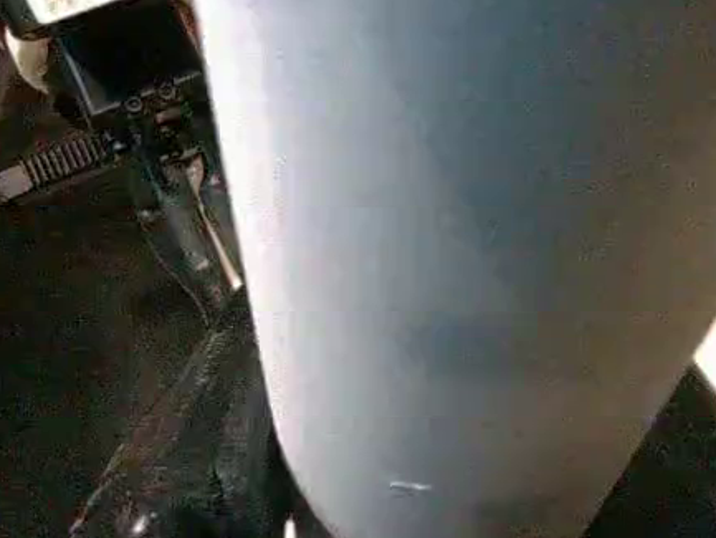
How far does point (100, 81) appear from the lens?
0.21m

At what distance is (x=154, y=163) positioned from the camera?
228 millimetres

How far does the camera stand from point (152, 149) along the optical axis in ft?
0.75

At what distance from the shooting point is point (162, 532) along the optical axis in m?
0.06

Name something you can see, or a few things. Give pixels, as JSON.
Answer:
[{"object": "tube", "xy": [513, 191]}]
